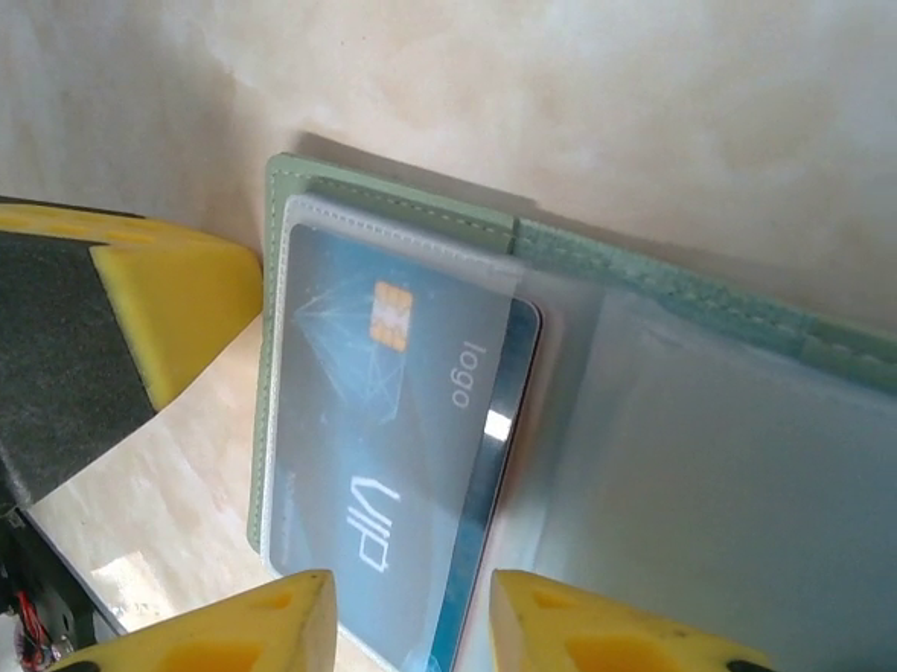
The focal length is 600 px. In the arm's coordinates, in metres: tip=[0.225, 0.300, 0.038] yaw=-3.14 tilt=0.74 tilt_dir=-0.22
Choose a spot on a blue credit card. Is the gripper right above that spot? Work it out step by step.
Blue credit card: pixel (379, 442)
Spot straight below the gripper: (483, 547)
Offset right in the image ≈ -0.022 m
Offset up in the image ≈ 0.015 m
Image right, in the arm's axes = (cos(yaw), sin(yaw)) = (cos(-3.14), sin(-3.14)) = (-1.000, -0.002)
Image up, in the arm's axes = (-sin(yaw), cos(yaw)) = (0.002, -1.000)
Move = offset right × image right + offset up × image up = -0.022 × (-1.000, -0.002) + 0.015 × (0.002, -1.000) = (0.022, -0.015) m
Goal = tip + move = (0.225, 0.300) + (0.022, -0.015) = (0.247, 0.285) m
Distance to move = √(0.022² + (-0.015)²) = 0.027 m
Lined up (within 0.02 m)? 0.027 ≥ 0.02, so no
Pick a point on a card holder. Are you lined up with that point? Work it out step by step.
Card holder: pixel (379, 195)
Spot straight below the gripper: (483, 547)
Offset right in the image ≈ -0.030 m
Offset up in the image ≈ 0.060 m
Image right, in the arm's axes = (cos(yaw), sin(yaw)) = (cos(-3.14), sin(-3.14)) = (-1.000, -0.002)
Image up, in the arm's axes = (-sin(yaw), cos(yaw)) = (0.002, -1.000)
Move = offset right × image right + offset up × image up = -0.030 × (-1.000, -0.002) + 0.060 × (0.002, -1.000) = (0.030, -0.060) m
Goal = tip + move = (0.225, 0.300) + (0.030, -0.060) = (0.255, 0.240) m
Distance to move = √(0.030² + (-0.060)²) = 0.067 m
Lined up (within 0.02 m)? 0.067 ≥ 0.02, so no
